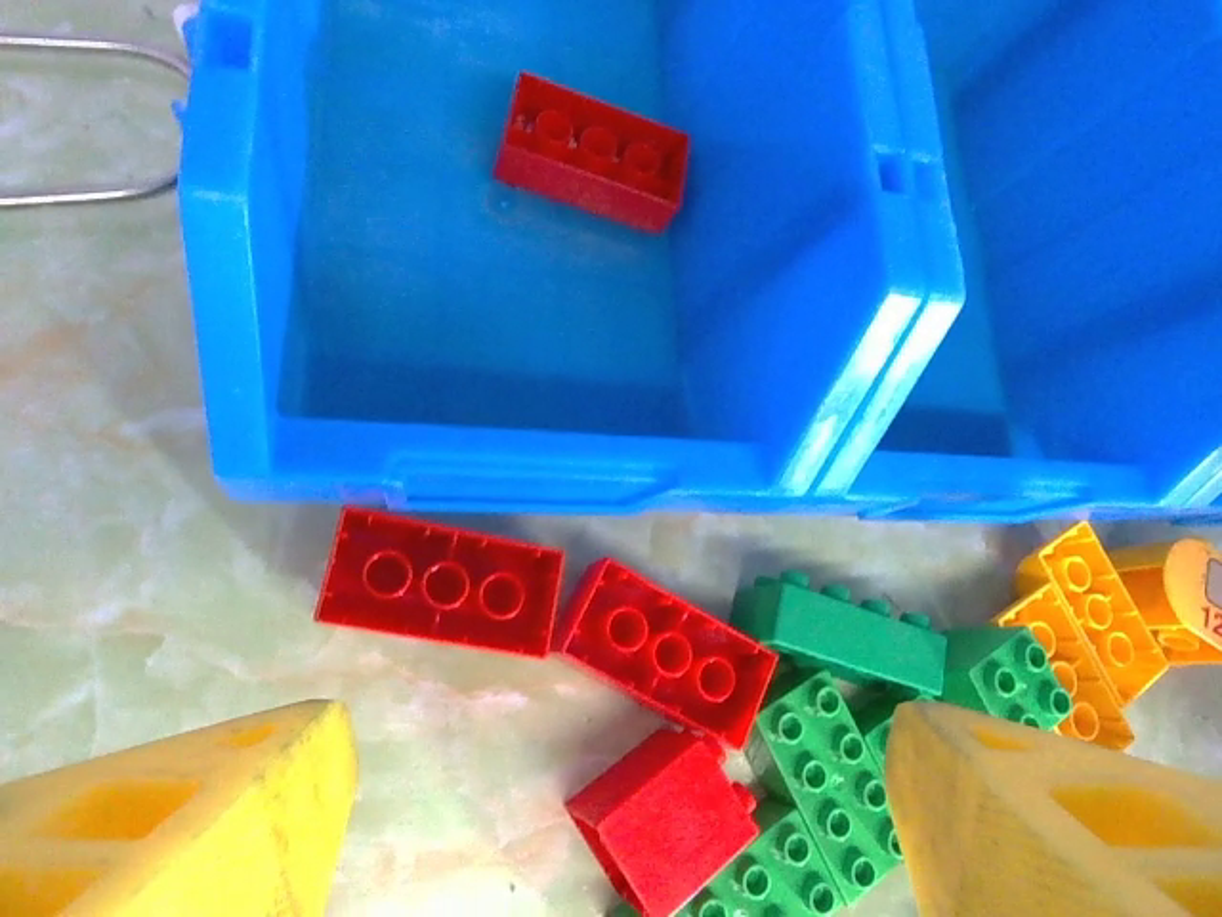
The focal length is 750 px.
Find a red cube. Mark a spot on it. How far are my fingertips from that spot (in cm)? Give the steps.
Where the fingertips would meet: pixel (619, 692), depth ~ 9.5 cm
Red cube: pixel (657, 822), depth ~ 20.2 cm
Forward = object depth - fingertip depth = 20.2 - 9.5 = 10.7 cm
Right of the fingertips ~ 1.2 cm
Down from the fingertips ~ 6.9 cm
Distance = sqrt(forward**2 + right**2 + down**2) = sqrt(10.7**2 + 1.2**2 + 6.9**2) = 12.8 cm
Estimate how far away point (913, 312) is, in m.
0.173
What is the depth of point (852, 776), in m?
0.237
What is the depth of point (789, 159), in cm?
21.0
